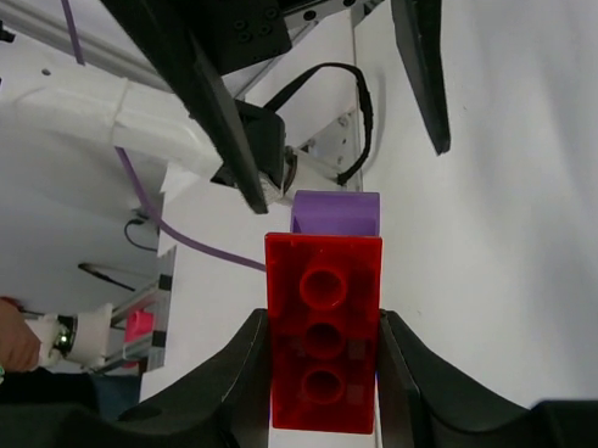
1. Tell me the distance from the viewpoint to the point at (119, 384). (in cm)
Approximately 108.7 centimetres
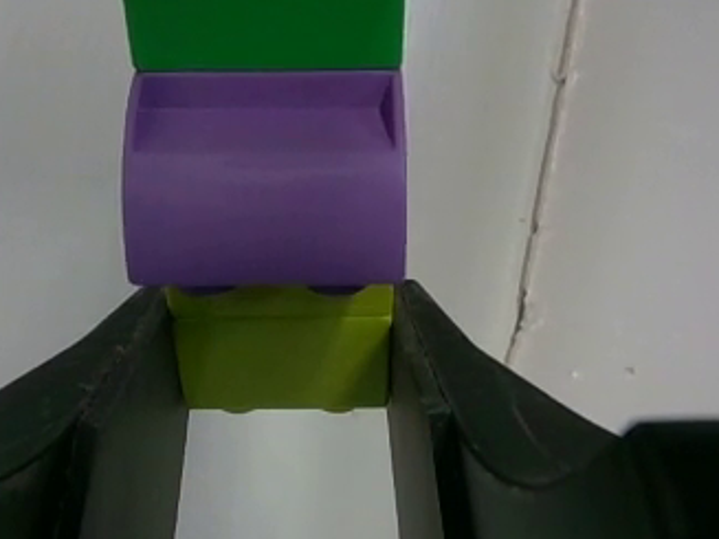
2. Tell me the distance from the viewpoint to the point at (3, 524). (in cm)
Approximately 6.2 centimetres
